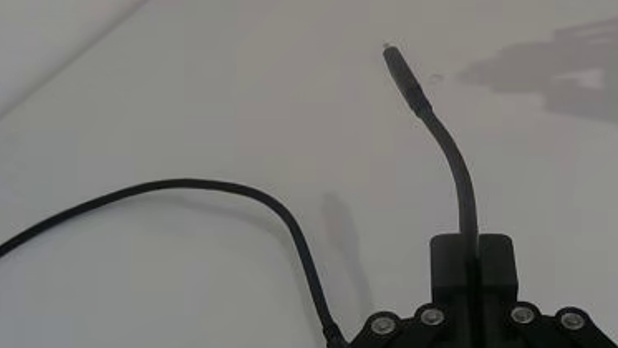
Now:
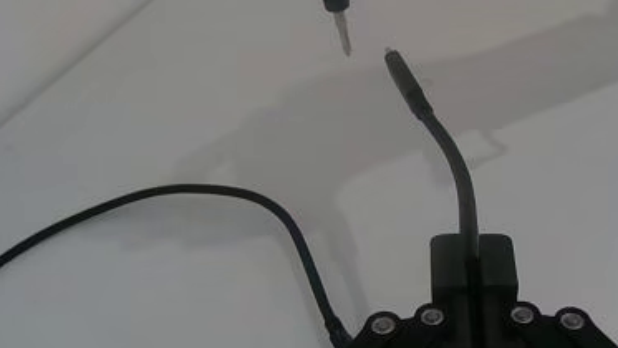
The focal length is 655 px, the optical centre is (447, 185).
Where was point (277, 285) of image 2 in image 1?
[278, 284]
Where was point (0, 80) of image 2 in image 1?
[4, 69]
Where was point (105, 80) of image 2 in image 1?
[110, 71]
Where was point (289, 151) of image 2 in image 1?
[293, 146]
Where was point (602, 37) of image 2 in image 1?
[617, 34]
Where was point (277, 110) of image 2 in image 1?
[283, 104]
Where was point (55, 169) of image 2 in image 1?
[57, 161]
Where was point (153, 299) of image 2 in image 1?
[151, 295]
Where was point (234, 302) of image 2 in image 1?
[234, 300]
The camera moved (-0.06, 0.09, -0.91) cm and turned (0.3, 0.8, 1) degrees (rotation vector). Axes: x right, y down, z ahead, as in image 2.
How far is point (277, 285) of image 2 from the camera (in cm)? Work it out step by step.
Match in image 1: (278, 284)
Lens distortion: small
Corrected for the turn = (278, 284) rotated by (-0.3, -0.8, -1) degrees = (270, 291)
Shift in x = 270 − 277 = -7 px, too small to triangulate
Estimated depth ≈ 30.5 cm
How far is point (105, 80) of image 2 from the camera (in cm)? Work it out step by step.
Match in image 1: (110, 71)
Lens distortion: small
Corrected for the turn = (110, 71) rotated by (-0.3, -0.8, -1) degrees = (97, 80)
Shift in x = 97 − 105 = -8 px, too small to triangulate
Estimated depth ≈ 44.6 cm
